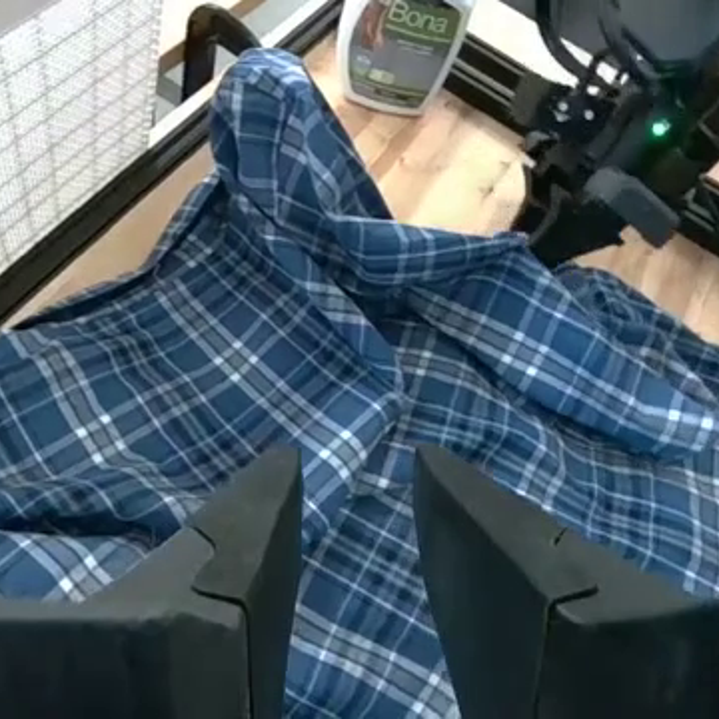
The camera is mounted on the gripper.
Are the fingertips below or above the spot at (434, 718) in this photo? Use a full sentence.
In the photo, the fingertips are above the spot at (434, 718).
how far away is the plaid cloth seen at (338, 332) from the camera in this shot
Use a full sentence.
Seen from the camera, the plaid cloth seen at (338, 332) lies at a depth of 41.9 cm.
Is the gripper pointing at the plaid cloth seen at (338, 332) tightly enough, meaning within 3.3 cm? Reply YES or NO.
NO
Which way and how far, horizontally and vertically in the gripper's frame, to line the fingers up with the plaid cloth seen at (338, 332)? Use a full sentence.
The alignment correction needed for the plaid cloth seen at (338, 332) in gripper coordinates is 1.0 cm to the right and 6.8 cm down.
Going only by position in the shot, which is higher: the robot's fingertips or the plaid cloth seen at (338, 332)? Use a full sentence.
The plaid cloth seen at (338, 332) is higher in the shot.
